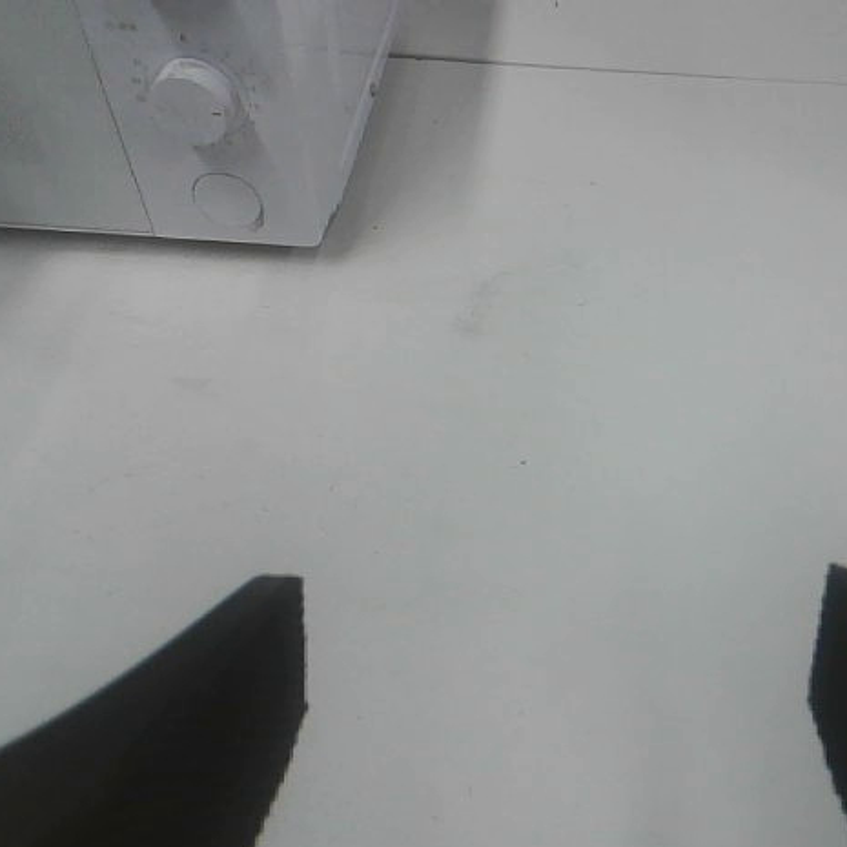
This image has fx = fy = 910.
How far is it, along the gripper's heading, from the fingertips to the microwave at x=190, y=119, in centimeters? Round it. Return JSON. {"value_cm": 36}
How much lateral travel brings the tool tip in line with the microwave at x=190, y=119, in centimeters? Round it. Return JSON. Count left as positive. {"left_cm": 17}
